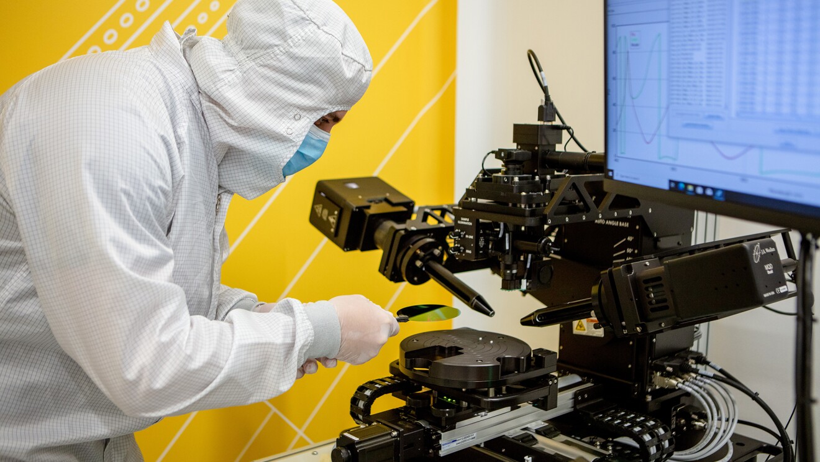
How far off is the blue face mask from whoever took this picture? Tell me briefly. -> Somewhere near 160 cm.
Now find how far the white glove at (363, 328) is from the point at (635, 226). Tell me briefly. -> Around 48 cm, point to point.
Compare the point at (745, 78) with the white glove at (363, 328): which one is closer to the camera? Answer in a sentence. -> It looks like the point at (745, 78) is nearer.
What is the direct line distance between the black metal platter at (471, 359) and the blue face mask at (307, 151)? Tell me briefly. -> Roughly 39 cm in a straight line.
